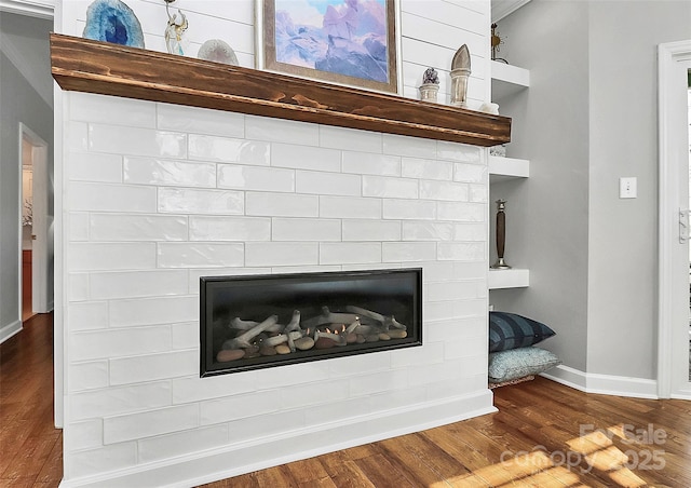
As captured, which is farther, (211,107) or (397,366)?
(397,366)

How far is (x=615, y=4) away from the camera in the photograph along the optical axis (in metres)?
2.34

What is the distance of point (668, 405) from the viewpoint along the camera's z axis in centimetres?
217

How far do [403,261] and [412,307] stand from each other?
23 centimetres

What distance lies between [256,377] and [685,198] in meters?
2.42

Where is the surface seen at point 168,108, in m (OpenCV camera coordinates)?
(-0.62, -0.48, 1.44)

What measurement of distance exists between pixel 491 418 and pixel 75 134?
2.15m

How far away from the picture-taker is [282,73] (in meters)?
1.66

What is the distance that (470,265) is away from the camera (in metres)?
2.08

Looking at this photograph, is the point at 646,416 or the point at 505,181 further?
the point at 505,181

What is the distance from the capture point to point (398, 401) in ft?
6.21

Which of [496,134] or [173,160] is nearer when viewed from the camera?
[173,160]

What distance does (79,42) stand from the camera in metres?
1.24

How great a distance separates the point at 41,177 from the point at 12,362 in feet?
9.05

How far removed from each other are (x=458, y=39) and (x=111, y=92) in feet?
5.32

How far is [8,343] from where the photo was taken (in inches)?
134

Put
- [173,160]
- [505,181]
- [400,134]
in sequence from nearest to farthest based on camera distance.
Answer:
1. [173,160]
2. [400,134]
3. [505,181]

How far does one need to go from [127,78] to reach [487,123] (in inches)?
60.9

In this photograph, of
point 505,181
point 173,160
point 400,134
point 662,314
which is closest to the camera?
point 173,160

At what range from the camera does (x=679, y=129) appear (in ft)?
7.30

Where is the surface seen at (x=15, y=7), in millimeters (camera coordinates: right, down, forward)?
(-1452, -1043, 1798)

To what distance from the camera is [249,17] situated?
1.62 metres

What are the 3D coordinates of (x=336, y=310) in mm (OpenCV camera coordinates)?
(-40, 290, 1785)
